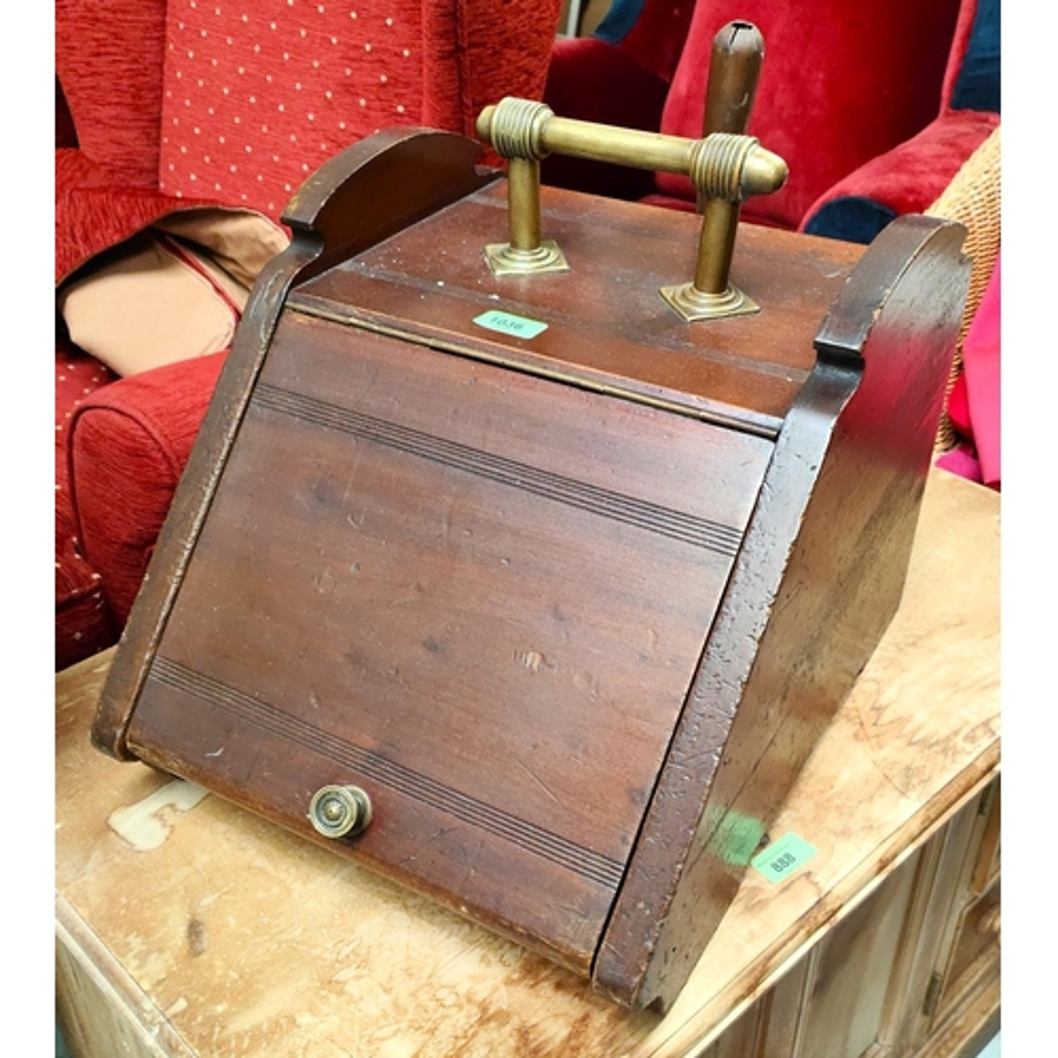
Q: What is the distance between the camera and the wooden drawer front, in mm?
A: ~987 millimeters
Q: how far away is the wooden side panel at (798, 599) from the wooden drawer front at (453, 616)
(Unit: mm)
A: ~195 millimeters
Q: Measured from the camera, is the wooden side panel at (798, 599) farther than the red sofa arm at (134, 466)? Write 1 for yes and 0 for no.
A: 0
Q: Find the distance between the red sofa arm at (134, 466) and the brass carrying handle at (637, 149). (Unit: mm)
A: ~464 millimeters
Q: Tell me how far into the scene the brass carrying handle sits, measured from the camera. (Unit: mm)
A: ~1034 millimeters
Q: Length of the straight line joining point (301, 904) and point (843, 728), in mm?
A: ~363 millimeters
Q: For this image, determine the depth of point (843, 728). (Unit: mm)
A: ~1112 millimeters
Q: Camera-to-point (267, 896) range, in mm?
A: ~1003 millimeters
